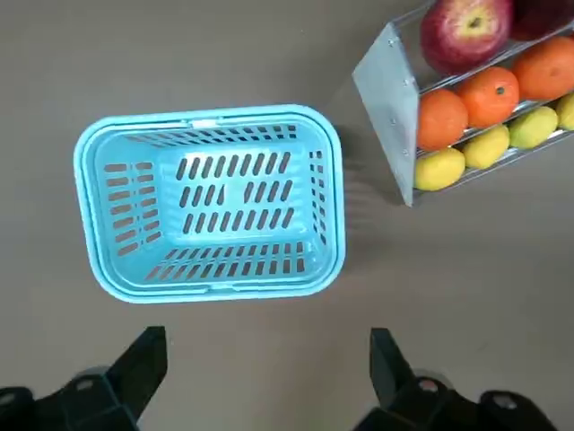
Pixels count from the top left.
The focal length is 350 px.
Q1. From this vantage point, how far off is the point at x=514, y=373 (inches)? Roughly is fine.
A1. ~26 inches

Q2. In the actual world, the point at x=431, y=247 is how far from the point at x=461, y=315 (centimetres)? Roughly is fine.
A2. ~14 centimetres

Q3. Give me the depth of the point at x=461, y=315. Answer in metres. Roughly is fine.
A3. ~0.63 metres

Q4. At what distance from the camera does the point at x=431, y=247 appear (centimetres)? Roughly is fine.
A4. ~61 centimetres

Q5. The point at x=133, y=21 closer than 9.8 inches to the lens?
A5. nope

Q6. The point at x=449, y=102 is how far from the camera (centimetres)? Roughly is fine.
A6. ~41 centimetres

